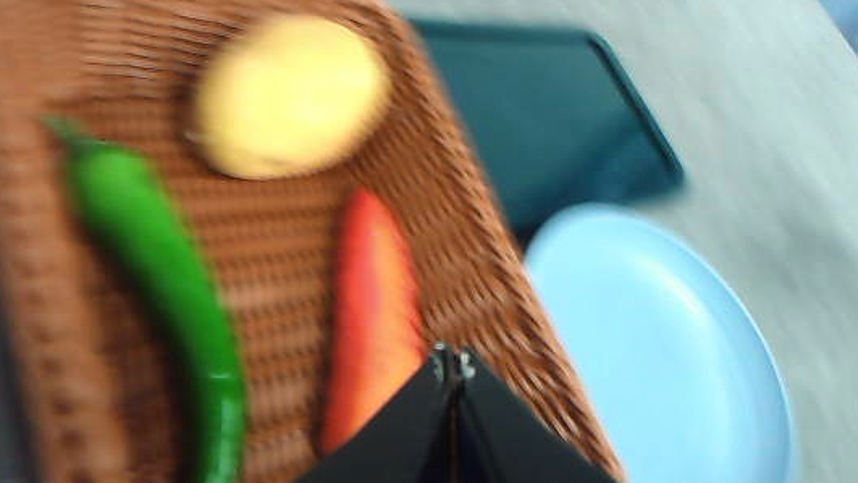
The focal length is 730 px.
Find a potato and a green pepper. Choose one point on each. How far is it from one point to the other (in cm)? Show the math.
Potato: at (296, 92), depth ≈ 30.1 cm
Green pepper: at (123, 205), depth ≈ 26.5 cm
Difference in the image plane ≈ 7.2 cm
Depth difference = 30.1 − 26.5 = 3.6 cm
Distance = √(difference in the image plane² + depth difference²) = √(7.2² + 3.6²) = 8.0 cm
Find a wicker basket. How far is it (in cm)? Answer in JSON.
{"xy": [97, 36], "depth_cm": 30.8}
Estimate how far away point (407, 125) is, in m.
0.358
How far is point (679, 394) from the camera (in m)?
0.435
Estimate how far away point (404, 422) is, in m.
0.100
